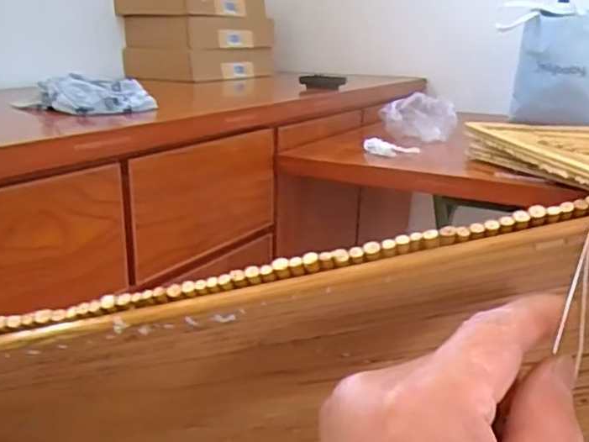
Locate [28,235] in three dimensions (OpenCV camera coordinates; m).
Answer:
(-0.319, 0.018, 0.734)

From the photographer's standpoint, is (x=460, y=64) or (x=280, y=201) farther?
(x=460, y=64)

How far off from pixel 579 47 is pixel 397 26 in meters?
0.793

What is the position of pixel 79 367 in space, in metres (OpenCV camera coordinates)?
(-0.090, 0.062, 0.256)

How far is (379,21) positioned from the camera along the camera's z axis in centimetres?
193.7

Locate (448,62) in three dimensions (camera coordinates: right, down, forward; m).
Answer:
(0.479, -0.494, 1.939)

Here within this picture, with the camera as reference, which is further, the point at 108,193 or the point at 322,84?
the point at 322,84

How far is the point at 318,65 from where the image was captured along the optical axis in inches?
77.23

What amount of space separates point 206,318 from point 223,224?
2.809 ft

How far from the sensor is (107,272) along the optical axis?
0.834m

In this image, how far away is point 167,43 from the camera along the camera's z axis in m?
1.516

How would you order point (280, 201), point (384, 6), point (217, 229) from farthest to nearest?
1. point (384, 6)
2. point (280, 201)
3. point (217, 229)

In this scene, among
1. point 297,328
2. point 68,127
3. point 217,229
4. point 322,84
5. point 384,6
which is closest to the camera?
point 297,328

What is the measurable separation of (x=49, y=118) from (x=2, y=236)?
0.315 meters

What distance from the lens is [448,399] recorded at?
16.8 cm

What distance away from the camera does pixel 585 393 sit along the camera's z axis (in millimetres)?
412

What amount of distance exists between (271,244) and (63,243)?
466mm

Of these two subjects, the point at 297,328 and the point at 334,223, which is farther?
the point at 334,223

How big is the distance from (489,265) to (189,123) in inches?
31.49

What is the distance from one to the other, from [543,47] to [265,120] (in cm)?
62.4

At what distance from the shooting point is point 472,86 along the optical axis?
1913 millimetres

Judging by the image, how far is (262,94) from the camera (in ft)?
5.555

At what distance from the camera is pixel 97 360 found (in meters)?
0.252
